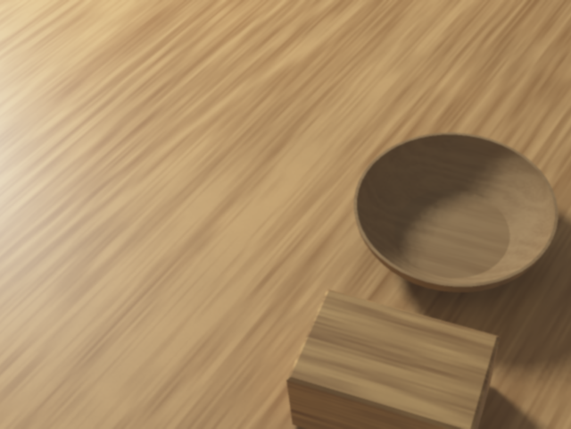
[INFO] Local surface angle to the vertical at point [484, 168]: 48°
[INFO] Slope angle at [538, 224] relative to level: 45°
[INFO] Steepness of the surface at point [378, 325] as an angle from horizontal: 0°
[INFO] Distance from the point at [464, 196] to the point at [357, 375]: 5.5 inches
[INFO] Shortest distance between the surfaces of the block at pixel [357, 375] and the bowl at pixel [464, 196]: 1.0 inches
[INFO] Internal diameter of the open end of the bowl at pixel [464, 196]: 3.7 inches
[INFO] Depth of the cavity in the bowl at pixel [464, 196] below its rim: 0.8 inches
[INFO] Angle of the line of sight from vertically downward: 41°
